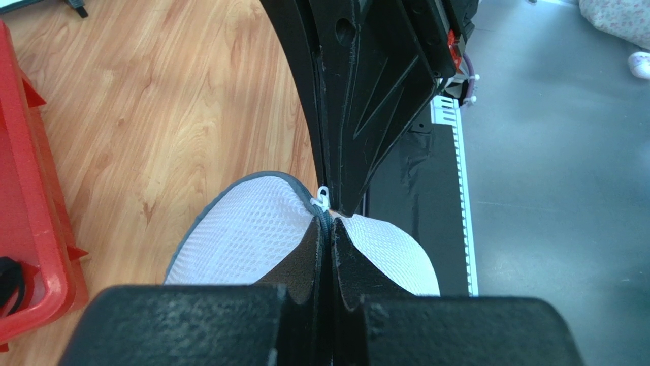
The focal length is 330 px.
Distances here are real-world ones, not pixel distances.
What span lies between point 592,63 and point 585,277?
394mm

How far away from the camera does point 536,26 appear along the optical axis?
579mm

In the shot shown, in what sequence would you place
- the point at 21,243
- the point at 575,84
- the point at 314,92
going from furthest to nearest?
1. the point at 575,84
2. the point at 21,243
3. the point at 314,92

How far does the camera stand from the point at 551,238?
1.342 feet

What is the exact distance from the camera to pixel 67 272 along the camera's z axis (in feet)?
0.761

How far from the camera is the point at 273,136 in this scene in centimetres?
39.3

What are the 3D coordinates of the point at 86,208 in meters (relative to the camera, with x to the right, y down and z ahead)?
(-0.239, 0.022, 0.321)

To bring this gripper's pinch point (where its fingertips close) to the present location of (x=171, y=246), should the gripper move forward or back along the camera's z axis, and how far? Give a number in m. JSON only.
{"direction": "forward", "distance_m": 0.174}

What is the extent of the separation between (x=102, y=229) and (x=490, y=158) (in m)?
0.460

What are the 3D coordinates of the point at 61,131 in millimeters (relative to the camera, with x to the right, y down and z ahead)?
(-285, -58, 346)

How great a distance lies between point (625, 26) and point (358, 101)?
70.9cm

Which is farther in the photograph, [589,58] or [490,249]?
[589,58]

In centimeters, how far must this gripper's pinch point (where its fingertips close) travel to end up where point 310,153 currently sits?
25.3

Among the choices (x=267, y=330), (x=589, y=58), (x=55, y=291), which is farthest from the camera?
(x=589, y=58)

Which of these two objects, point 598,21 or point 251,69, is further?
point 598,21

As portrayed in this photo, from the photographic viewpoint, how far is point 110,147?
0.350 meters

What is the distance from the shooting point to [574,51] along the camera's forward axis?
57.1 centimetres

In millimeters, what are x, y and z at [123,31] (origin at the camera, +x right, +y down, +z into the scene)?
(-259, -194, 410)

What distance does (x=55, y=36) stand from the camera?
15.28 inches

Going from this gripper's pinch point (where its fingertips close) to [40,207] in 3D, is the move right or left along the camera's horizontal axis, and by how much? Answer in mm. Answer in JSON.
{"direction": "left", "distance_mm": 214}

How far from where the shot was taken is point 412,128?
427 mm

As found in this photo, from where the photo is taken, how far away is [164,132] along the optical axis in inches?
14.50

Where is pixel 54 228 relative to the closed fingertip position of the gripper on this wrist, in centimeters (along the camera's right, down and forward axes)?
(-20.2, 1.2, 9.0)

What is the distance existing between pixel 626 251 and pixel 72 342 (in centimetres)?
57.3

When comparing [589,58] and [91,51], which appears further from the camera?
[589,58]

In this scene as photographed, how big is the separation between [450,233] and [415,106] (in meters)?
0.259

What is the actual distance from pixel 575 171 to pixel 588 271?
0.142 m
